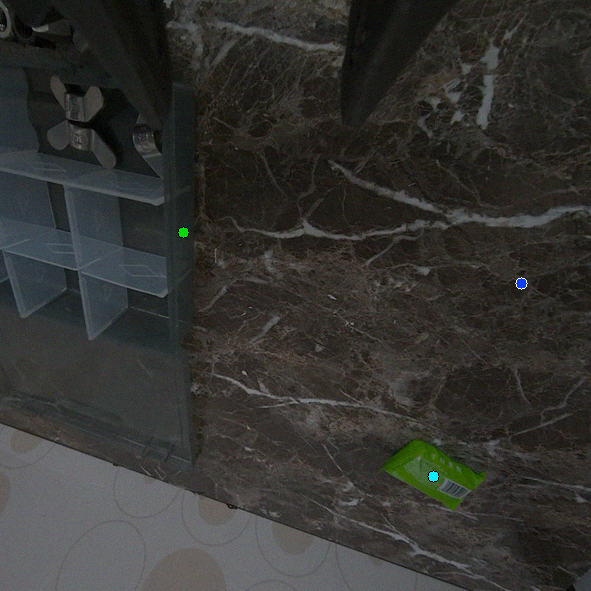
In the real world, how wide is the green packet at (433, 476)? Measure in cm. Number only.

3.9

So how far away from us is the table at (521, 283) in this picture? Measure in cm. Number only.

22.9

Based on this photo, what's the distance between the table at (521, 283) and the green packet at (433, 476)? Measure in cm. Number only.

17.4

